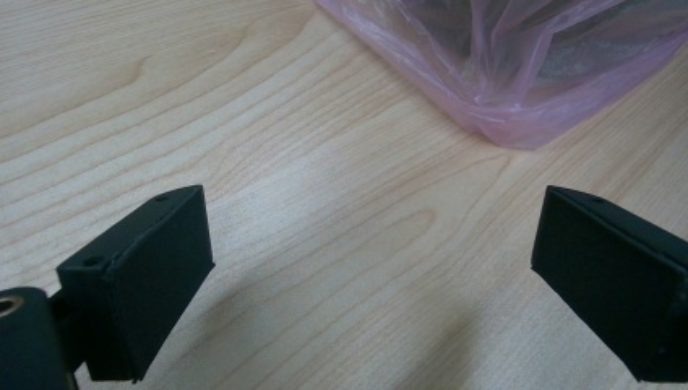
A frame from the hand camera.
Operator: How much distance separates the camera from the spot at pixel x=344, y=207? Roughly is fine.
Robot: The spot at pixel x=344, y=207 appears at a camera distance of 13 centimeters.
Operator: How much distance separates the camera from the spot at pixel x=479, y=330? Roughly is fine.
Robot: The spot at pixel x=479, y=330 appears at a camera distance of 11 centimeters.
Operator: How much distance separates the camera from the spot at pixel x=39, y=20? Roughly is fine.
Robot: The spot at pixel x=39, y=20 appears at a camera distance of 16 centimeters.
